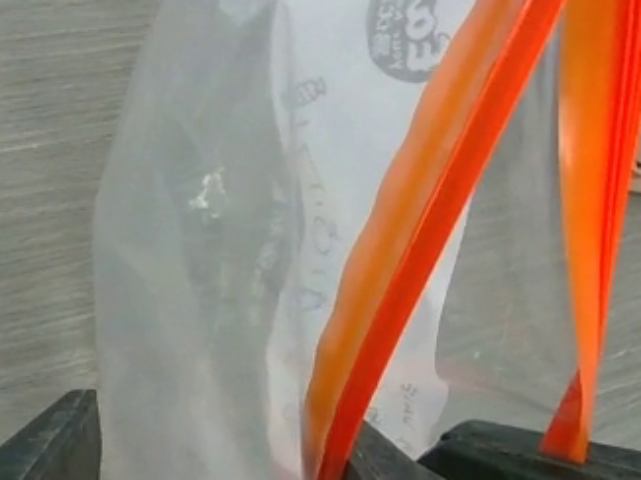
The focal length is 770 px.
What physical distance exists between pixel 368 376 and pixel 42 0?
36.4 cm

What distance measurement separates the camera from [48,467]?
0.327 feet

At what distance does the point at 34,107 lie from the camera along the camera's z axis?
0.388m

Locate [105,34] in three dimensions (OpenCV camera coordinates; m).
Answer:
(-0.118, -0.112, 0.421)

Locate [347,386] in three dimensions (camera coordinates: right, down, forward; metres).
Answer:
(0.004, 0.022, 0.118)

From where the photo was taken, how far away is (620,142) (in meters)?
0.119

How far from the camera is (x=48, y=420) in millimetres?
125

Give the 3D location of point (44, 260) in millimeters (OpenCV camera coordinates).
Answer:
(-135, 10, 365)

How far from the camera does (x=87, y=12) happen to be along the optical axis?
0.420m

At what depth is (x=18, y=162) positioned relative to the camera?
37.5 centimetres

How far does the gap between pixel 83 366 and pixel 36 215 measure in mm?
79

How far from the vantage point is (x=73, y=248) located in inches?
14.72

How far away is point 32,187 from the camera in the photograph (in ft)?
1.227

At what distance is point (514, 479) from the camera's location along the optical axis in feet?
0.451
